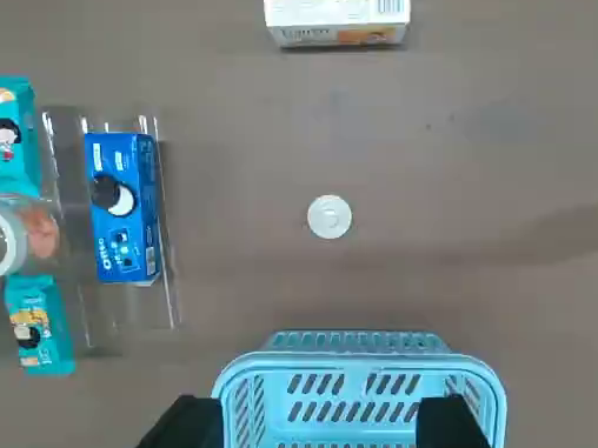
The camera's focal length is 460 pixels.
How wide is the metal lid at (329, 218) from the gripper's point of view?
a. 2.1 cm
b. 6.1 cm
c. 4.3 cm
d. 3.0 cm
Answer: b.
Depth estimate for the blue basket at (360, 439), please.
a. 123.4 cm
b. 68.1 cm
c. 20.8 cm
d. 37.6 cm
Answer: b.
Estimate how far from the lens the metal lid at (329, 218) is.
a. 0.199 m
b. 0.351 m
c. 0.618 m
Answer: c.
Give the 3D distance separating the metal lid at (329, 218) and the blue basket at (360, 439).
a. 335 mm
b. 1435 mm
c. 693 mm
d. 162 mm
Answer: a.
